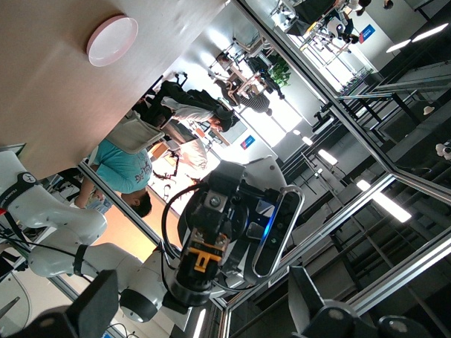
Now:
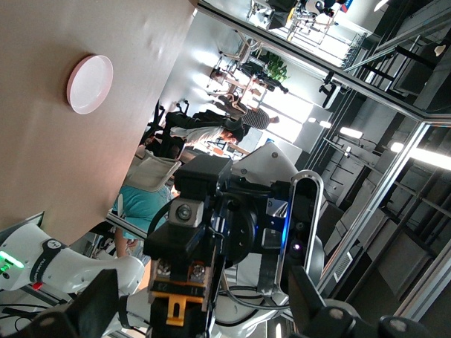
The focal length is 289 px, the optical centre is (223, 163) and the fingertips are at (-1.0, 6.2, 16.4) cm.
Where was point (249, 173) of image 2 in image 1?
[249, 177]
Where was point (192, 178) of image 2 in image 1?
[222, 178]
